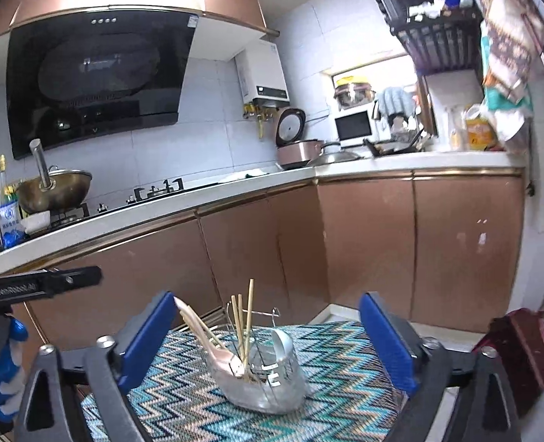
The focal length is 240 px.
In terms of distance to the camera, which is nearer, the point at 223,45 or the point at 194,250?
the point at 194,250

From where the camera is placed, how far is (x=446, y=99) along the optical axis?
92.2 cm

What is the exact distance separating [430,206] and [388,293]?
0.433 metres

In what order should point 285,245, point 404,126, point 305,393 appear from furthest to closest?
1. point 404,126
2. point 285,245
3. point 305,393

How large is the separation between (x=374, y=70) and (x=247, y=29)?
2.817ft

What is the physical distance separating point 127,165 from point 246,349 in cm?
106.9

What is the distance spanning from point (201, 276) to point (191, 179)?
0.725 meters

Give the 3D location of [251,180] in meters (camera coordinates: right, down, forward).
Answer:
(-0.070, -0.141, 0.807)

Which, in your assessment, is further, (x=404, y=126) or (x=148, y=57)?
(x=404, y=126)

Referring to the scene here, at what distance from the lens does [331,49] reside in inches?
51.85

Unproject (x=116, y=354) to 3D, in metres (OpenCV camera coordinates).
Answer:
(-0.058, 0.050, 0.064)

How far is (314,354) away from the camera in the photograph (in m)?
0.405

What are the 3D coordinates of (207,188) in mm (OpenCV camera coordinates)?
(-194, -97, 692)

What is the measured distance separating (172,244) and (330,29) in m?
1.724

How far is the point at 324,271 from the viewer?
115.0cm

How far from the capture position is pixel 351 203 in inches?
38.50

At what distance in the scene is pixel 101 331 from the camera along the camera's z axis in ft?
1.522

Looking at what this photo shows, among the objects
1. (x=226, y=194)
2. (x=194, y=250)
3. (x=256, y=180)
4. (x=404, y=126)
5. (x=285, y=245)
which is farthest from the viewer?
(x=404, y=126)

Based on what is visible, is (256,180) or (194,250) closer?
(194,250)

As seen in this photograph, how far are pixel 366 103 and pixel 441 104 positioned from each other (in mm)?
495

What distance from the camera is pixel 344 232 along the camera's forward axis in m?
1.039

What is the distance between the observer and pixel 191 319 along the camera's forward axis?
31.3cm

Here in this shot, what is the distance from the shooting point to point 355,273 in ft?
3.449
